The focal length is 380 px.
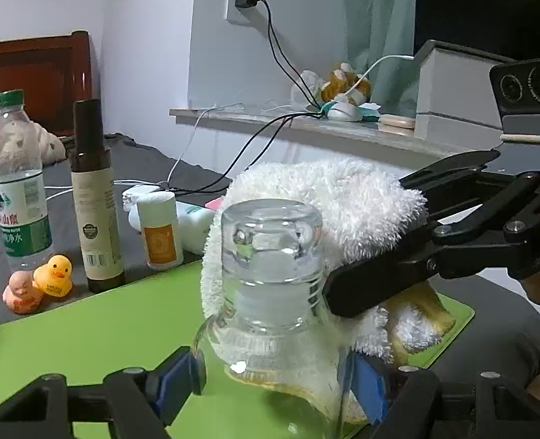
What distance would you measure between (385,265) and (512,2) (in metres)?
0.739

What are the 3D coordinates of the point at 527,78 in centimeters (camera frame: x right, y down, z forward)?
(14.4, -8.5, 16.6)

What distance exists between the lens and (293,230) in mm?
112

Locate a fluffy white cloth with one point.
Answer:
[359, 206]

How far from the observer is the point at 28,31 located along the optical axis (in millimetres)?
1512

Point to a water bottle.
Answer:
[20, 186]

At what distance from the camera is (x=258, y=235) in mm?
110

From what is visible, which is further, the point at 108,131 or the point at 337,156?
the point at 108,131

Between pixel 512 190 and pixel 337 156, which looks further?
pixel 337 156

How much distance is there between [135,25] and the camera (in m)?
1.341

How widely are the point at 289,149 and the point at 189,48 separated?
531mm

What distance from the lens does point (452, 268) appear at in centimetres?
12.0

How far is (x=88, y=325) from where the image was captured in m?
0.304

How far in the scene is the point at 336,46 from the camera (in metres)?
1.239

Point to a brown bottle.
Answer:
(96, 202)

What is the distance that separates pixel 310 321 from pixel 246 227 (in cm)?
3.7

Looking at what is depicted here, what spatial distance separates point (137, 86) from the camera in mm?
1357

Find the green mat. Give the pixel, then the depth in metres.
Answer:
(12, 368), 0.233 metres

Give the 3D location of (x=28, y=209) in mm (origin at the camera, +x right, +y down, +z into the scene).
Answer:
(-267, -18, 354)

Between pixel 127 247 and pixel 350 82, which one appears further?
pixel 350 82

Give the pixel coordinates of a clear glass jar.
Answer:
(271, 298)

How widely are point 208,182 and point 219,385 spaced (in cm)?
70.5
